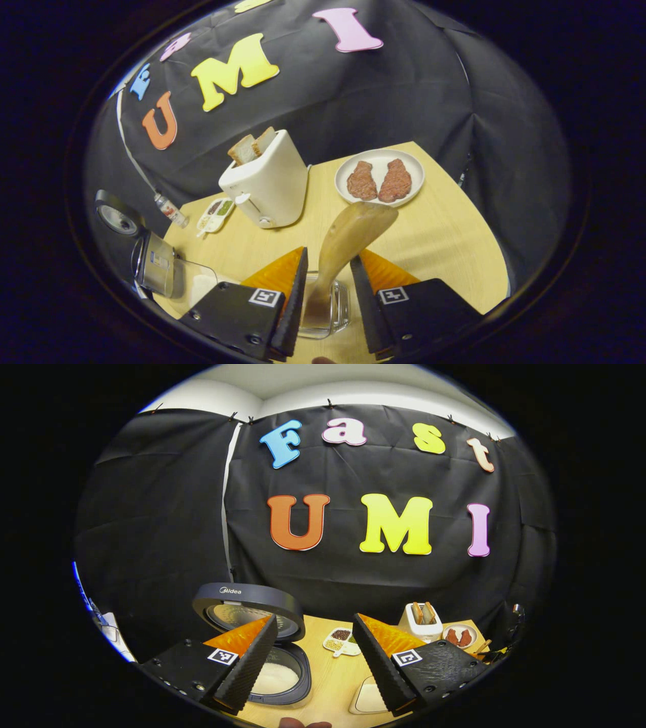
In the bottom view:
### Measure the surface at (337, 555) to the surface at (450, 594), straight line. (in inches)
26.6 in

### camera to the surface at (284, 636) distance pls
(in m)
0.315 m

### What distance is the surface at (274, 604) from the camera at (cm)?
21.9 cm

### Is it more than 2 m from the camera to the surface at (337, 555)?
nope

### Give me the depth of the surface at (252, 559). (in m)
0.830 m

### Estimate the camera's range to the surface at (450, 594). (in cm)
63.6 cm

